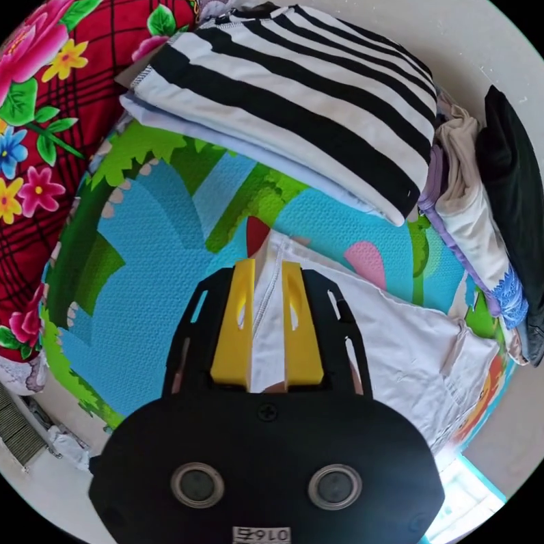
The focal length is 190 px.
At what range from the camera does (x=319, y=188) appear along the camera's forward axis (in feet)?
0.708

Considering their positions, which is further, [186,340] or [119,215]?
[119,215]

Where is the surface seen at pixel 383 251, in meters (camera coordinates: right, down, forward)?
(0.152, -0.027, 0.236)

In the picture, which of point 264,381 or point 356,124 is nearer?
point 356,124

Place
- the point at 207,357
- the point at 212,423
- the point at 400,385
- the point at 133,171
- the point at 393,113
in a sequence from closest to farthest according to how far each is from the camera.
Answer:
1. the point at 212,423
2. the point at 207,357
3. the point at 393,113
4. the point at 133,171
5. the point at 400,385

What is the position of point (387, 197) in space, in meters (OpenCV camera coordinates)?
(0.104, -0.066, 0.147)

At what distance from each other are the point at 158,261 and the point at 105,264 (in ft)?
0.286

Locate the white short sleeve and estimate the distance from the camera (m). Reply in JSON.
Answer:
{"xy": [402, 348], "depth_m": 0.243}

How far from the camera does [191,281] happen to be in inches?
8.58

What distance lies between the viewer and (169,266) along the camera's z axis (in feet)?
0.702

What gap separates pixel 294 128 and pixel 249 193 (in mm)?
97

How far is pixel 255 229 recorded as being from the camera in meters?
0.221

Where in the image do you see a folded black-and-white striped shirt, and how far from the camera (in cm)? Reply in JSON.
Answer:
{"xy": [306, 109], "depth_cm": 13.7}

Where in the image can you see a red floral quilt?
(12, 157)

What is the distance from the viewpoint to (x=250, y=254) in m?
0.221

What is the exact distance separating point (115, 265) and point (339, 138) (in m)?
0.297

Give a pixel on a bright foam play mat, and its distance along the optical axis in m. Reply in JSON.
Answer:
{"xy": [142, 260], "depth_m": 0.209}

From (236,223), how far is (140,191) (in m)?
0.139

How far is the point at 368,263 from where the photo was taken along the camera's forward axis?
23.5 centimetres

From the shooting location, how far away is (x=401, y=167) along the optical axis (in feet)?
0.454

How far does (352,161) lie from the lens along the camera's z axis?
0.141m
